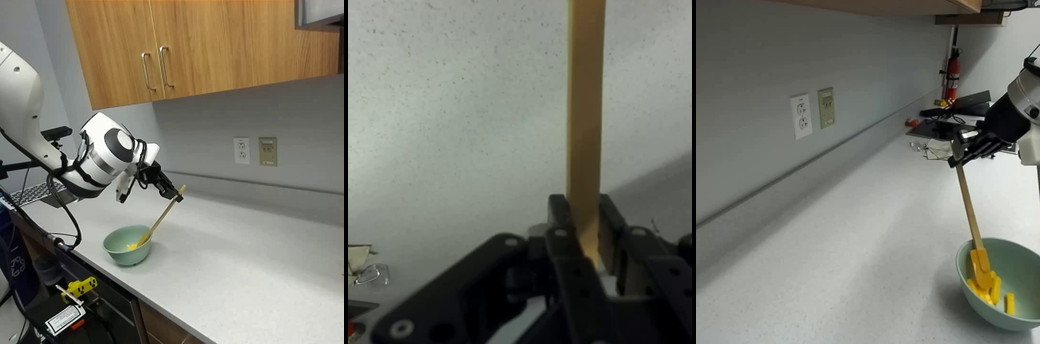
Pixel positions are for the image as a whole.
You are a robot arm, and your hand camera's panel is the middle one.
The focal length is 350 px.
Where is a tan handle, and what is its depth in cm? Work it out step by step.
Location: (586, 95)
Edges: (567, 132), (600, 132)
Apparent size = 600 - 567 = 33 px
Real size ≈ 1.4 cm
Distance = focal length × real size / apparent size = 350 × 1.4 / 33 = 14.8 cm
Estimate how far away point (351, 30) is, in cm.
28.5
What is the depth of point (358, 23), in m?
0.28
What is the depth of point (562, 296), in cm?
8.8
